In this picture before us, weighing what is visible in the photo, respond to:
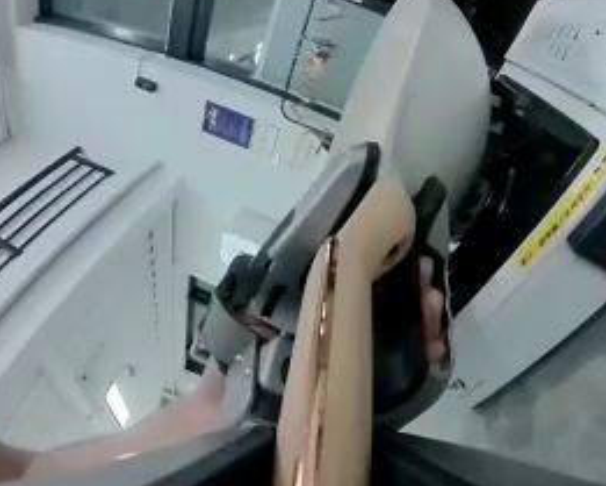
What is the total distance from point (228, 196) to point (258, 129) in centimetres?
74.4

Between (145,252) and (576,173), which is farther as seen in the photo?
(145,252)

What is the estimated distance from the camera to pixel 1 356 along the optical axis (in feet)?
5.912

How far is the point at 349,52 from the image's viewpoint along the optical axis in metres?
2.353

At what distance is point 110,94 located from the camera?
2.775 meters

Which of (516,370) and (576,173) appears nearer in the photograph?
(576,173)

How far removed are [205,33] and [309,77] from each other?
0.940 metres

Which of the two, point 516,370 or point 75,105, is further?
point 75,105

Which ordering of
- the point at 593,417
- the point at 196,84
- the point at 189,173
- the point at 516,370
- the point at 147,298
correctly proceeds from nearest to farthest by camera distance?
the point at 593,417
the point at 516,370
the point at 196,84
the point at 189,173
the point at 147,298

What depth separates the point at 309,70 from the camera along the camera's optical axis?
98.72 inches

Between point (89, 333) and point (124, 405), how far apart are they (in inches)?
46.00

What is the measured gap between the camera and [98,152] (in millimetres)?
3185

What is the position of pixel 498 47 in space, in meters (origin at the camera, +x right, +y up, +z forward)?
(1.463, 1.497, 2.271)

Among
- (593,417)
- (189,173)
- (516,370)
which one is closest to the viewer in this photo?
(593,417)

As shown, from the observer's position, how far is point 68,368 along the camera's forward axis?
2.702 meters

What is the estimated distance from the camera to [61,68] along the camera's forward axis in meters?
2.703

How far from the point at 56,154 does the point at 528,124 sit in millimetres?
4060

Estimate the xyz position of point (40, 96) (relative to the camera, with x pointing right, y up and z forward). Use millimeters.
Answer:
(-2616, 1483, 2926)

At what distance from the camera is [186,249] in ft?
12.252

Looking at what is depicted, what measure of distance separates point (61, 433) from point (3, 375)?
1605mm

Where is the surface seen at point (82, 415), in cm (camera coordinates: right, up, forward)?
(-234.6, -178.9, 312.4)

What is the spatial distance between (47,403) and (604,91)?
12.296ft

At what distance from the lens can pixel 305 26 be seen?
2.325m
